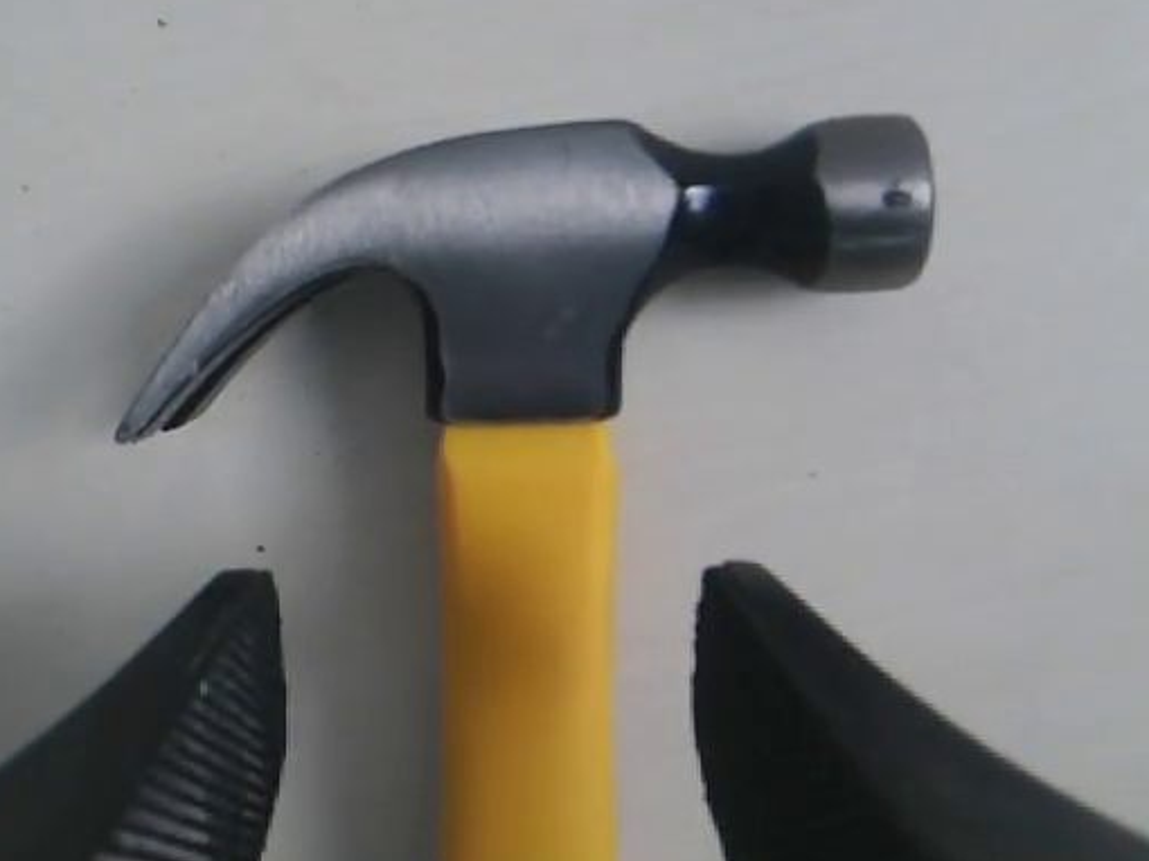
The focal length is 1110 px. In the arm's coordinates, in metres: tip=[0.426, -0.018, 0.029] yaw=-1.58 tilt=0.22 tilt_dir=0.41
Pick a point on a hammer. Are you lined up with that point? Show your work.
Hammer: pixel (526, 429)
Spot straight below the gripper: (507, 554)
Offset right in the picture ~ 0.002 m
Offset up in the picture ~ 0.017 m
Picture right, in the arm's axes = (cos(yaw), sin(yaw)) = (cos(-1.58), sin(-1.58)) = (-0.009, -1.000)
Picture up, in the arm's axes = (-sin(yaw), cos(yaw)) = (1.000, -0.009)
Move = offset right * picture right + offset up * picture up = 0.002 * (-0.009, -1.000) + 0.017 * (1.000, -0.009) = (0.017, -0.002) m
New position = tip + move = (0.426, -0.018) + (0.017, -0.002) = (0.443, -0.020) m
Distance to move = sqrt(0.017**2 + (-0.002)**2) = 0.017 m
Lined up (within 0.02 m)? 0.017 < 0.02, so yes
